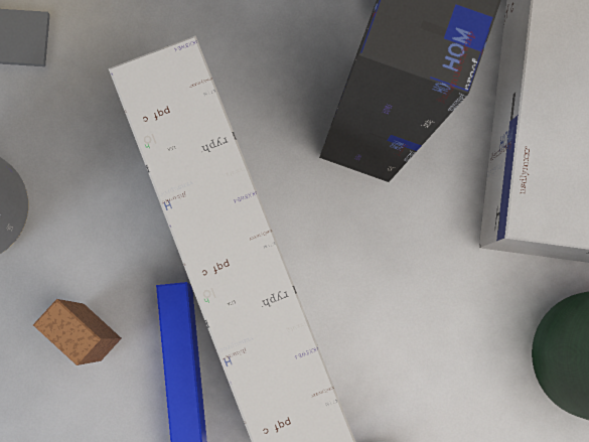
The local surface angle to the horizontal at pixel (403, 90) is 90°.
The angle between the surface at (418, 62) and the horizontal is 0°.
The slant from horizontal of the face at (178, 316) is 0°.
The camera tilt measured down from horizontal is 83°.
